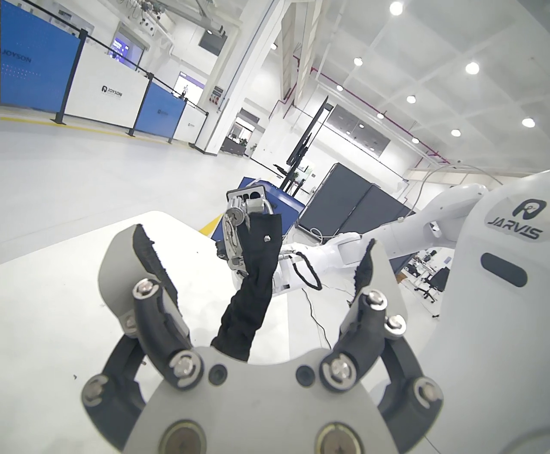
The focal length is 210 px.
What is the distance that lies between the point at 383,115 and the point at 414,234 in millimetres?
7114

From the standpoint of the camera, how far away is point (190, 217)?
231.1 cm

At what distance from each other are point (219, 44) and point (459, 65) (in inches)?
204.27

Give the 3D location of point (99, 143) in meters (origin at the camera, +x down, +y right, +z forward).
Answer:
(-1.167, -2.203, 2.649)

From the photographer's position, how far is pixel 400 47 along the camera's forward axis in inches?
141.46

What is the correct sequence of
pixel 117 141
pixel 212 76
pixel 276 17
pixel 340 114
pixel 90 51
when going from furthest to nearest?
pixel 340 114 → pixel 212 76 → pixel 276 17 → pixel 117 141 → pixel 90 51

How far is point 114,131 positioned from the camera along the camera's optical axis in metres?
3.48

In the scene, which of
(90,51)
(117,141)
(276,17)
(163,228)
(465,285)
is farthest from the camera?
(276,17)

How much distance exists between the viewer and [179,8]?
13.746 ft

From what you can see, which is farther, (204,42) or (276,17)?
(204,42)

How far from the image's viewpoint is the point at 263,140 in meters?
6.77

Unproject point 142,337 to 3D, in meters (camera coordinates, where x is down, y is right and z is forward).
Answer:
(0.036, -0.040, 0.067)

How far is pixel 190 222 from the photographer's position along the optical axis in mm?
2206

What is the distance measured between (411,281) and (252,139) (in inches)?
244.58

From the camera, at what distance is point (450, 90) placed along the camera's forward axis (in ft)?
12.01

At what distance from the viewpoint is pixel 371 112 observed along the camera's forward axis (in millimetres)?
5998

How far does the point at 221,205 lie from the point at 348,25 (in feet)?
14.98

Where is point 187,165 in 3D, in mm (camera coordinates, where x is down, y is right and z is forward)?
(-1322, -1516, 4135)

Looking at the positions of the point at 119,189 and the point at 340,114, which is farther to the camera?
the point at 340,114

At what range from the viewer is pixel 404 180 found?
6167 mm

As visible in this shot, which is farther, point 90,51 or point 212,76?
point 212,76

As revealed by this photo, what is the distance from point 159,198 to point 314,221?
287.0 cm

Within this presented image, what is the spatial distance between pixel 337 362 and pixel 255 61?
5.81 m
